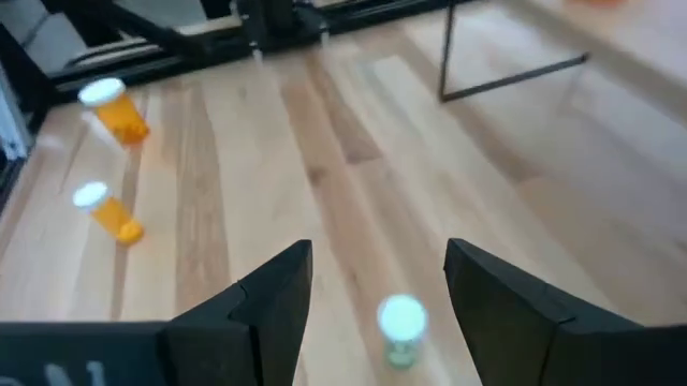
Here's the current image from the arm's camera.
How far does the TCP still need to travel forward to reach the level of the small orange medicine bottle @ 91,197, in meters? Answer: 0.168
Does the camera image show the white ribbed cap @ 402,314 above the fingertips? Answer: nope
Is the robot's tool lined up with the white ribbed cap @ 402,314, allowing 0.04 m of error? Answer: nope
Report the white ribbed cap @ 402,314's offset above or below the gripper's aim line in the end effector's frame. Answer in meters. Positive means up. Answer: -0.074
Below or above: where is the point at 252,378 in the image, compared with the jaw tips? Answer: below
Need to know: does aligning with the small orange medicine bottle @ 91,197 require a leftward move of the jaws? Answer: yep
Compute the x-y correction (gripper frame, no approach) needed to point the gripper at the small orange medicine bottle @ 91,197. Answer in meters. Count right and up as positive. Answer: (-0.223, -0.047)
